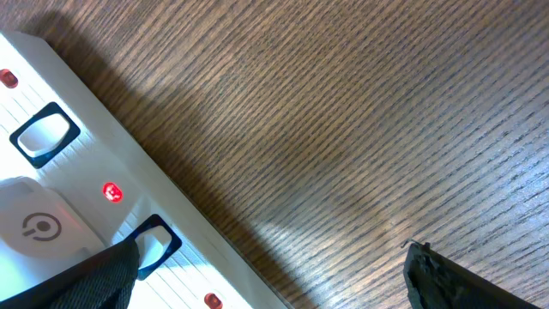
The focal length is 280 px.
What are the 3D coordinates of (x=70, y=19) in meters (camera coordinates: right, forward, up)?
(-0.081, 0.111, 0.054)

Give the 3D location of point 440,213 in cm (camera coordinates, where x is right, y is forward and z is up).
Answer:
(6.2, 10.1, -2.2)

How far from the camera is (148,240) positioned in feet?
0.323

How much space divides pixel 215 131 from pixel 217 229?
42mm

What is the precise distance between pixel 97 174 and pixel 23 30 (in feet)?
0.244

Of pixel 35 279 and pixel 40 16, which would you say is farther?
pixel 40 16

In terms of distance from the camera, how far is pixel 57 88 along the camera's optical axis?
9.8 cm

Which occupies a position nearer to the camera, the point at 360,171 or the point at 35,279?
the point at 35,279

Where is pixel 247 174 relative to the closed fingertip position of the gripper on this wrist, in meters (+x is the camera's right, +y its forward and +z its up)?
(-0.009, 0.016, 0.026)

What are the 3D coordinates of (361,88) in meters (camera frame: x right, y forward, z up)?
(0.032, 0.098, 0.023)

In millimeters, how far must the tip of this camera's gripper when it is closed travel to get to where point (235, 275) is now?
21

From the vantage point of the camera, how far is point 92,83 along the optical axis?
0.114 meters

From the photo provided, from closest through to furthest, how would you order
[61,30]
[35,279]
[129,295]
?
[35,279] → [129,295] → [61,30]

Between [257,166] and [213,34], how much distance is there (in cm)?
5.2

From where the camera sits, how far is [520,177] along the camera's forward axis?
0.094 m

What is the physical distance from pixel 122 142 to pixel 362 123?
90 millimetres

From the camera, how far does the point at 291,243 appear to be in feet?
0.371

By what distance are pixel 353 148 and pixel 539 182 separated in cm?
6.2

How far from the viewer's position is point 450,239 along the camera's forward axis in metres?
0.102

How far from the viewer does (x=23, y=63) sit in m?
0.095

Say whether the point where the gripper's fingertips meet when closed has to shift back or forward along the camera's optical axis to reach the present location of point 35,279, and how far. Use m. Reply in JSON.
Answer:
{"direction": "back", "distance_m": 0.024}

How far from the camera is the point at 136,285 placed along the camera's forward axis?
0.329 feet

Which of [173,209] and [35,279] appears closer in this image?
[35,279]

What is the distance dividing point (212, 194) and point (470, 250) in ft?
0.329

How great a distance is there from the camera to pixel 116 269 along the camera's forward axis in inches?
3.23

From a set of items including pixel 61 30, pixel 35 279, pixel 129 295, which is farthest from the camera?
pixel 61 30

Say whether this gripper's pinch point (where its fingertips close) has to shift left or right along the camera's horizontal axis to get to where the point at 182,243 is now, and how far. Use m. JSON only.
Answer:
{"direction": "left", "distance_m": 0.032}
